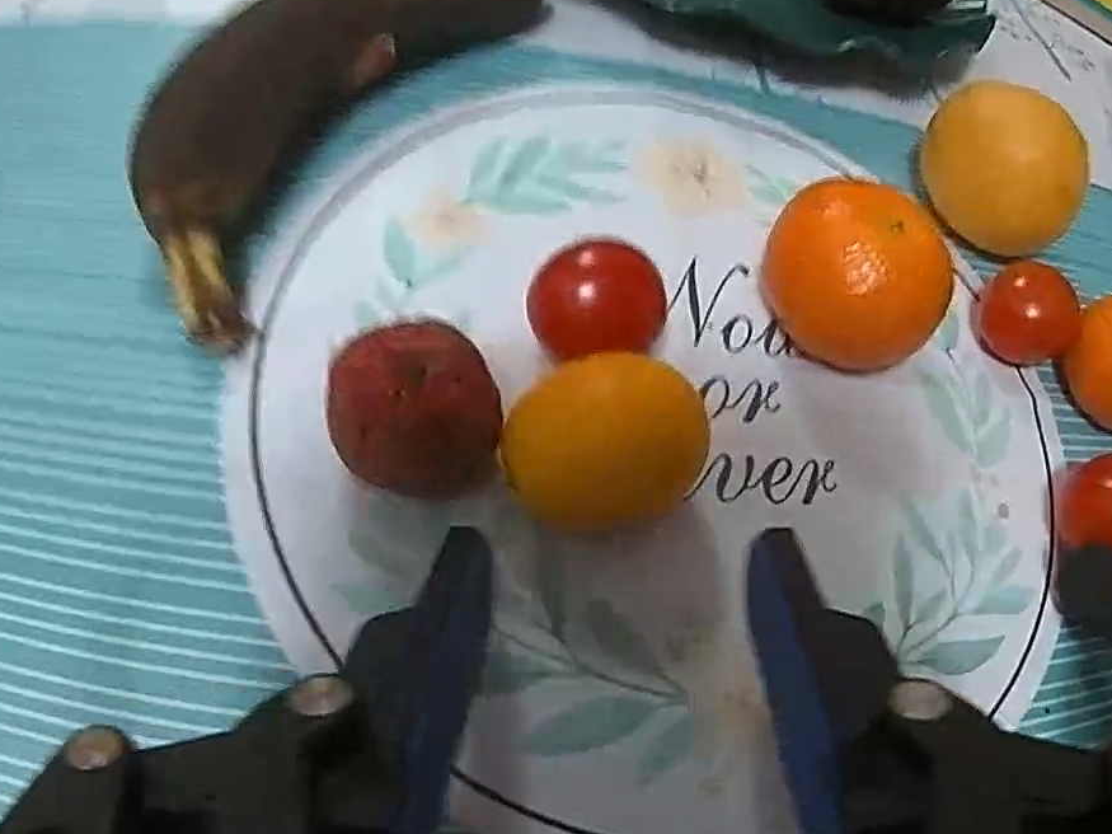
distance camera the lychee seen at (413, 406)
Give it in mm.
Maybe 124mm.

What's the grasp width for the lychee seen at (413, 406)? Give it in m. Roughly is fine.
Close to 0.03m.

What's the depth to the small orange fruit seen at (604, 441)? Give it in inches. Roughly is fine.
5in, roughly.

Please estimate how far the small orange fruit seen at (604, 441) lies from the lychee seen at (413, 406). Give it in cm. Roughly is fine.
Looks like 3cm.

